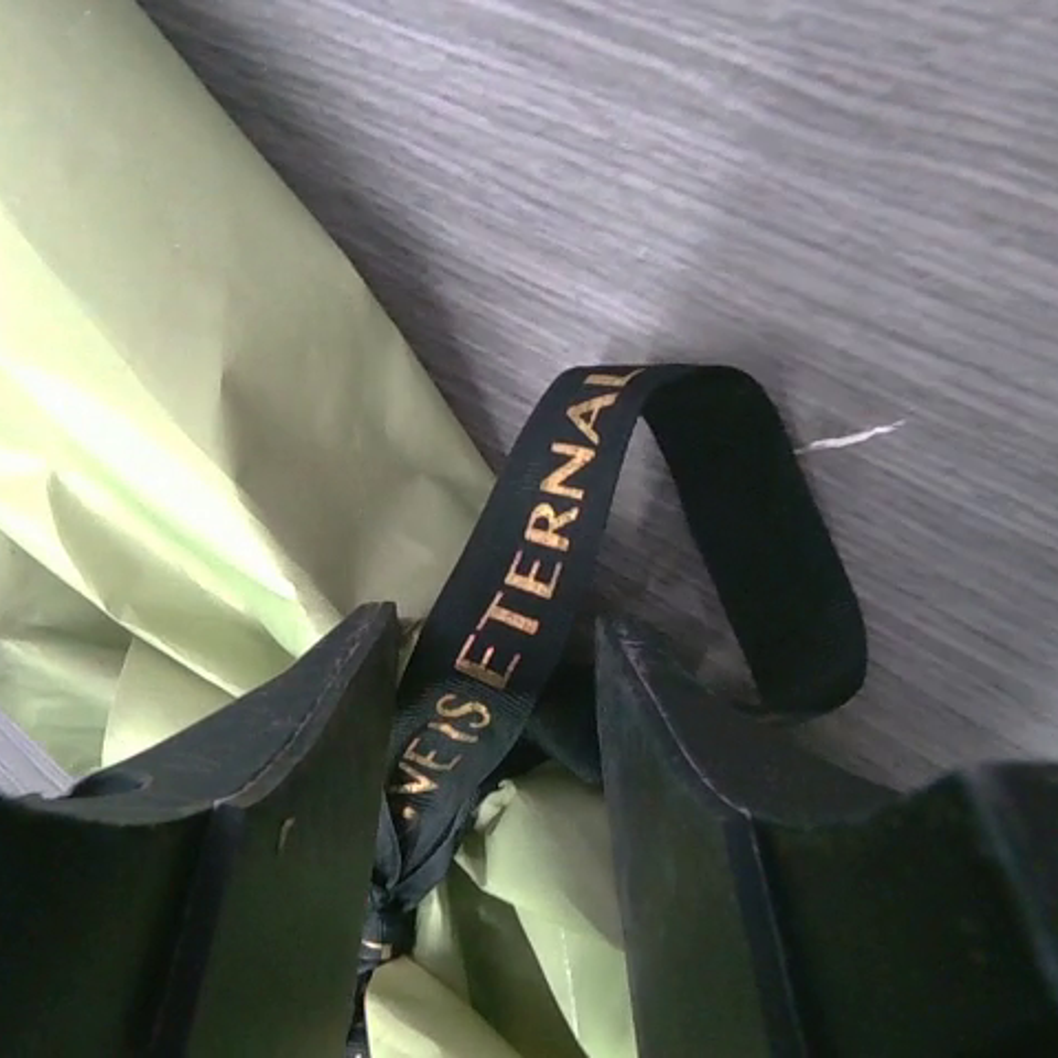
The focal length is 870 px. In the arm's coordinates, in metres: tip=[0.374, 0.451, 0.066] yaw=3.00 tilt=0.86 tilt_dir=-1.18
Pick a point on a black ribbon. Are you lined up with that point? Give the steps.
Black ribbon: pixel (497, 629)
Going straight down, the gripper lands at: (491, 632)
Offset right in the image: about 0.007 m
Offset up in the image: about 0.004 m
Image right, in the arm's axes = (cos(yaw), sin(yaw)) = (cos(3.00), sin(3.00)) = (-0.990, 0.141)
Image up, in the arm's axes = (-sin(yaw), cos(yaw)) = (-0.141, -0.990)
Move = offset right * image right + offset up * image up = 0.007 * (-0.990, 0.141) + 0.004 * (-0.141, -0.990) = (-0.007, -0.003) m
Target = tip + move = (0.374, 0.451) + (-0.007, -0.003) = (0.367, 0.448) m
Distance to move = sqrt((-0.007)^2 + (-0.003)^2) = 0.008 m
Lined up (within 0.02 m)? 0.008 < 0.02, so yes
